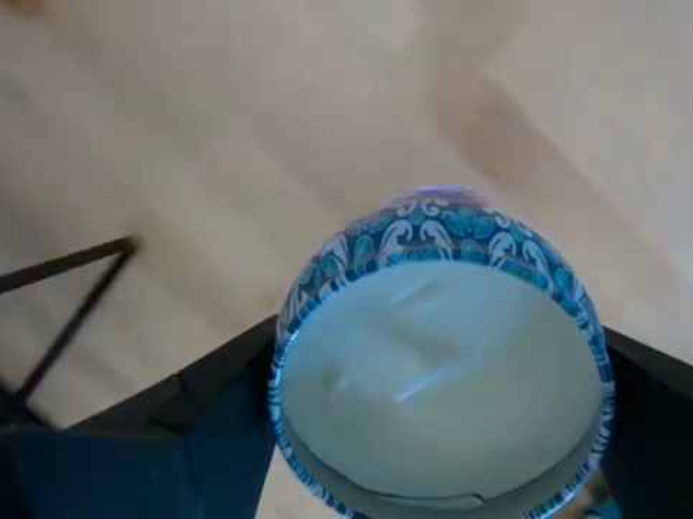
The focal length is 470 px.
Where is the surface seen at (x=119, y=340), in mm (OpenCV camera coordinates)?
(-190, 69, 411)

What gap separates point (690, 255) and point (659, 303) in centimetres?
3.9

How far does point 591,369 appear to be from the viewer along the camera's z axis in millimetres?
75

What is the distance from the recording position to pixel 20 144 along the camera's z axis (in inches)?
14.93

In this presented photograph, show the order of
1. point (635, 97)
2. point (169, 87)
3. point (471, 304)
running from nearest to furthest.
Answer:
point (471, 304), point (635, 97), point (169, 87)

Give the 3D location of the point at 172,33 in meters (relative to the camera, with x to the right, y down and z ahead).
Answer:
(-0.119, -0.156, 0.333)

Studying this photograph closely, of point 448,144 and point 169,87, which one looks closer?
point 448,144

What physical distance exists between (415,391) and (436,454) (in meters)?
0.014

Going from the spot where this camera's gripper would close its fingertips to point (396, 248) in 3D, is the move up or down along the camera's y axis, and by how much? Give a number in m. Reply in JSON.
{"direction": "up", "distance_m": 0.020}

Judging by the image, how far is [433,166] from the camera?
0.321 m

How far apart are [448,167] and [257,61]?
0.150m

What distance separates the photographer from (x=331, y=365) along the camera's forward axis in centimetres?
8.4

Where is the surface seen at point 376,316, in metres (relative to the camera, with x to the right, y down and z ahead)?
(0.005, 0.010, 0.079)

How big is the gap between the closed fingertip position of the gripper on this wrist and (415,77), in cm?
24.5

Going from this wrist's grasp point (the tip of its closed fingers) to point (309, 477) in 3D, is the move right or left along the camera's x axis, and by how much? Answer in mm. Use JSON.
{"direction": "left", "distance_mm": 27}

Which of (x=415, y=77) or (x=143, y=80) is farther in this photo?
(x=143, y=80)

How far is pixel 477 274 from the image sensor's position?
74mm

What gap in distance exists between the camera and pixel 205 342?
0.394m

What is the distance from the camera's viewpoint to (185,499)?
0.205ft

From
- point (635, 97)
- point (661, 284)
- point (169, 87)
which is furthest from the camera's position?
point (169, 87)

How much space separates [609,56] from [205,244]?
311mm

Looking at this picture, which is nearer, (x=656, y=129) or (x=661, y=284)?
(x=656, y=129)

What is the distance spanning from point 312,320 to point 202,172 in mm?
304

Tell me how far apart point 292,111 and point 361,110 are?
1.92 inches

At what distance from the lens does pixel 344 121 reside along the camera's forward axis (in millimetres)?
325

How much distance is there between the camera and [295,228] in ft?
1.158

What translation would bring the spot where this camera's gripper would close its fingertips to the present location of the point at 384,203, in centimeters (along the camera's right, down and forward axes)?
(0.7, -5.8, 22.6)
